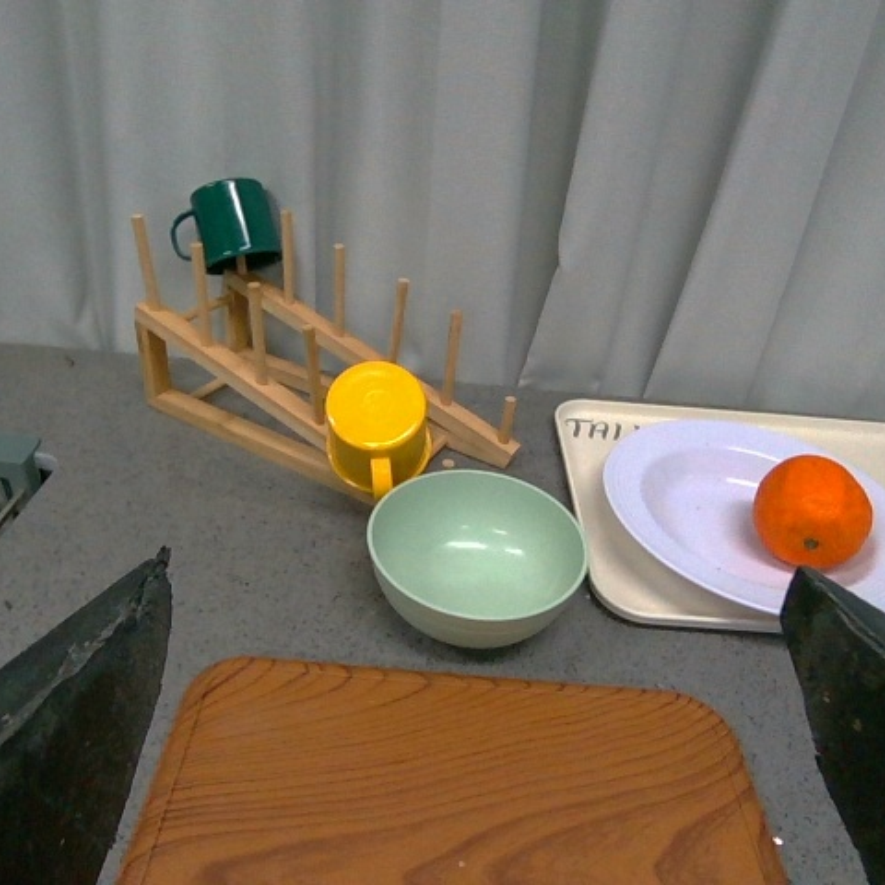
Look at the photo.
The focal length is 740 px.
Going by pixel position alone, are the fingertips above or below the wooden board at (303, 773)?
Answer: above
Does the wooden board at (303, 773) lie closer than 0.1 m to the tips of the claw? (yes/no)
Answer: no
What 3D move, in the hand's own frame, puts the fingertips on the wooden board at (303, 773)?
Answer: left by 0.060 m, down by 0.259 m, forward by 0.162 m
